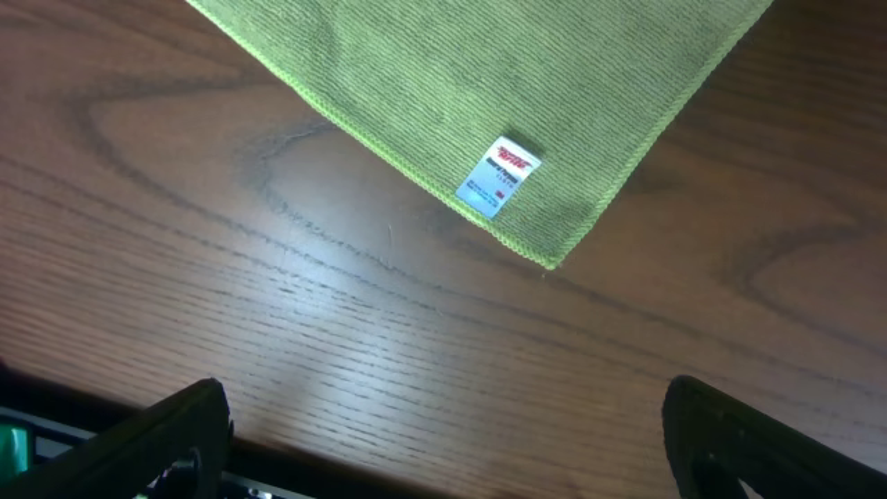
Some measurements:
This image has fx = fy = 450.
- Would a 0.1 m advance of the TCP along its approach vector fall short of the cloth at 484,83? True or false?
- True.
- If the end effector should aim straight at the cloth at 484,83, what in-plane move is needed? Use a full sentence.
- Pointing the fingers straight at the cloth at 484,83 calls for a shift of 0.019 m to the right and 0.055 m up.
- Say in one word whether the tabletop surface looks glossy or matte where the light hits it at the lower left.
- glossy
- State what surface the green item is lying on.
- a brown wooden tabletop
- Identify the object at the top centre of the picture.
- a green cloth
